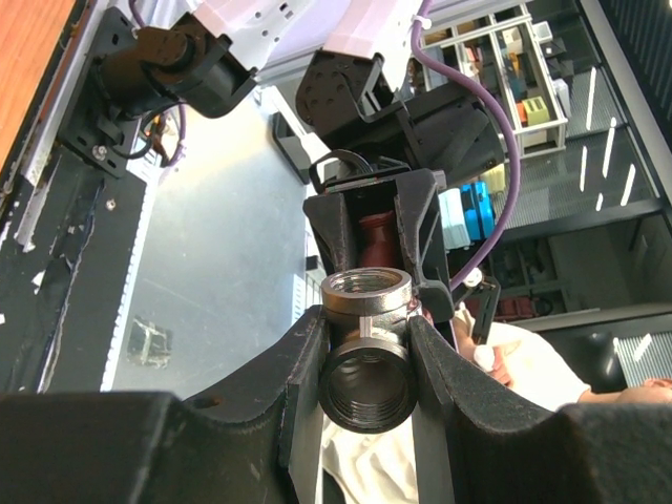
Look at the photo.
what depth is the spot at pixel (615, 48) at 4169mm
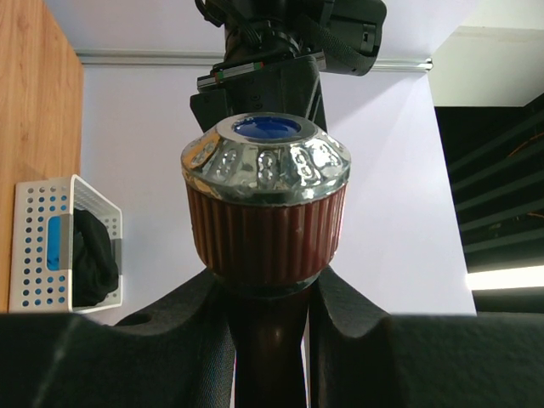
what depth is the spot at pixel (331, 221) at 83mm
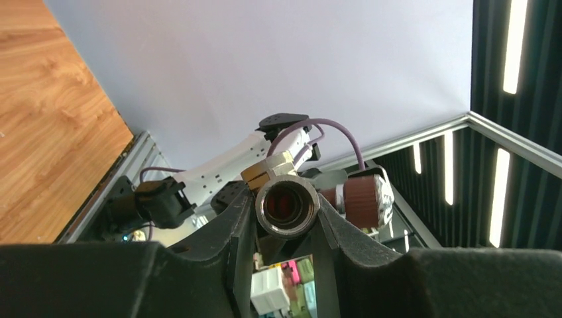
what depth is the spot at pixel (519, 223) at 2547mm
